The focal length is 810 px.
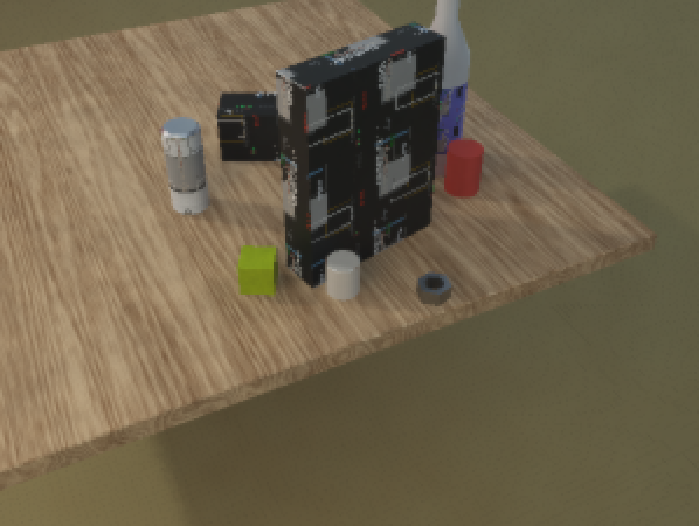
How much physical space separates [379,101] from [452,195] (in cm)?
29.5

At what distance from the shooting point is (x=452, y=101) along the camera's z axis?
1.154 m

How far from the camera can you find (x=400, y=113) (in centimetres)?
97.4

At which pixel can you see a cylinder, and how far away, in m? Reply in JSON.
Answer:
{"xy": [464, 167], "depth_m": 1.157}

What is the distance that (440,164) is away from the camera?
48.09 inches

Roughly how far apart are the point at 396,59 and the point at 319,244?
0.795 ft

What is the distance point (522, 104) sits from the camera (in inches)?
109.55

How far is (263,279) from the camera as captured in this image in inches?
39.81

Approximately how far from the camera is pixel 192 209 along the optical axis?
3.758 ft

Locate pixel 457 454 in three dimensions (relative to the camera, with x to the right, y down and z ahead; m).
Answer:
(0.221, 0.390, 1.660)

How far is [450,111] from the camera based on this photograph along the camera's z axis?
1.163 m

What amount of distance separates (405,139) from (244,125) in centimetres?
32.1

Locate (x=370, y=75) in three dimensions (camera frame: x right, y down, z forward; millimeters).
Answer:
(24, -213, 906)

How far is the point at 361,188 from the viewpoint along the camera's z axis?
0.997m

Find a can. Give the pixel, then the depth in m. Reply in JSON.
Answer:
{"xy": [185, 164], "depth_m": 1.097}

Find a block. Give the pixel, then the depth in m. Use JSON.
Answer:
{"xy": [258, 270], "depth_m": 1.001}

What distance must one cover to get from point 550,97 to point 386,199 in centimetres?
196.5
